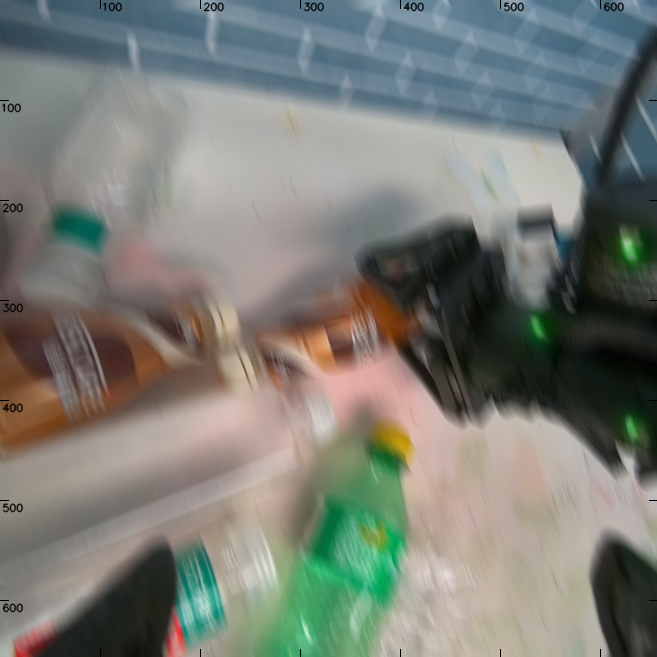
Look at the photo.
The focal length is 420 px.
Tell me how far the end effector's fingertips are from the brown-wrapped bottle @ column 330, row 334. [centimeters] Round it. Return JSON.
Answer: {"value_cm": 22}
